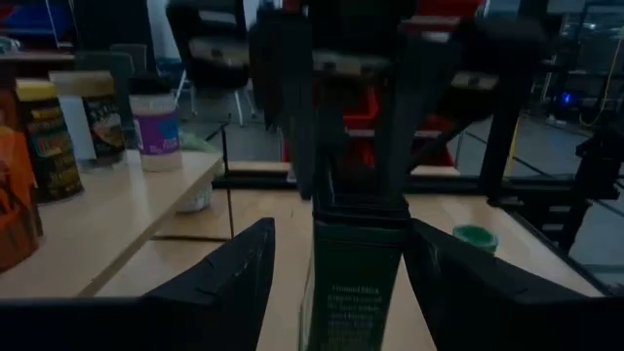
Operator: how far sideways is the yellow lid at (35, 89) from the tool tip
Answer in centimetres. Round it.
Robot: left 25
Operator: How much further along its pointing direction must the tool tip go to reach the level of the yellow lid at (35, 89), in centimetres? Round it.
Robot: 18
